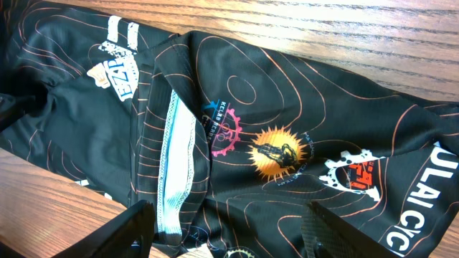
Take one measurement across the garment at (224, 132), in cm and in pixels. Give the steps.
Physical size ≈ 17.1 cm
Edge pixels: (202, 244), (243, 43)
Apparent size = √((243 − 202)² + (244 − 43)²) = 205 px
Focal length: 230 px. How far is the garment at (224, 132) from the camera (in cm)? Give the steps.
Depth = focal length × physical size / apparent size = 230 × 17.1 / 205 = 19.2 cm
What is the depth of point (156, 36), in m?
0.188
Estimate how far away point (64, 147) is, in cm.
25.5
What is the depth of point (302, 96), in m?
0.157
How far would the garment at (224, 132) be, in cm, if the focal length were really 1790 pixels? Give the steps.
Depth = focal length × physical size / apparent size = 1790 × 17.1 / 205 = 149.3 cm
